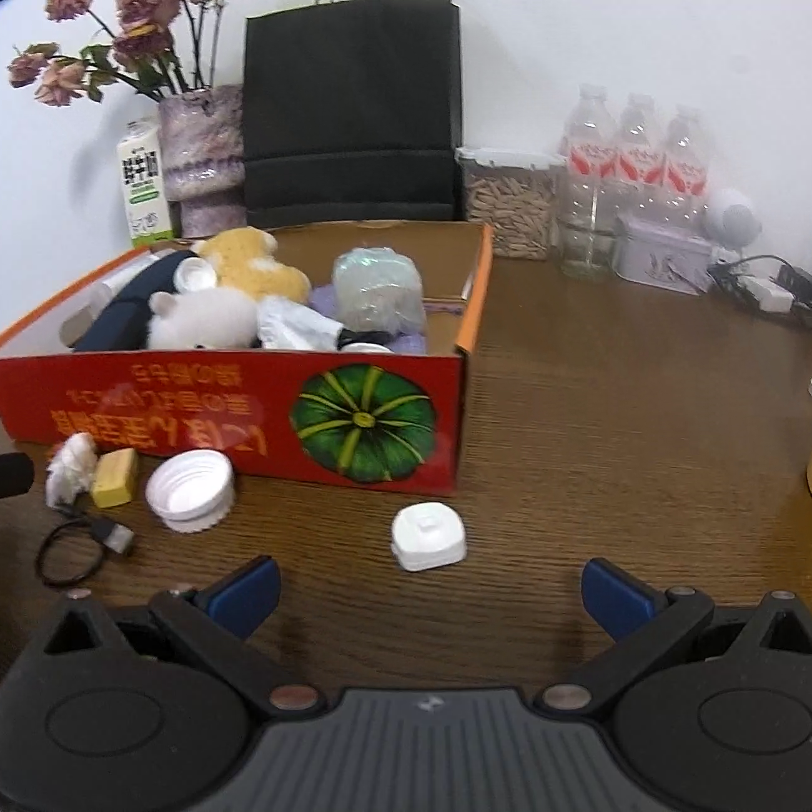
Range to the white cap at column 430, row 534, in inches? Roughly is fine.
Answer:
7 in
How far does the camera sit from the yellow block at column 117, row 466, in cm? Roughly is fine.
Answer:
20 cm
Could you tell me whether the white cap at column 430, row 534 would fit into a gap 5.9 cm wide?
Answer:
yes
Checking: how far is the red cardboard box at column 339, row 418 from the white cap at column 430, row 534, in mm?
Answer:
57 mm
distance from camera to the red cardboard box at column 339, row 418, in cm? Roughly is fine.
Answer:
18 cm
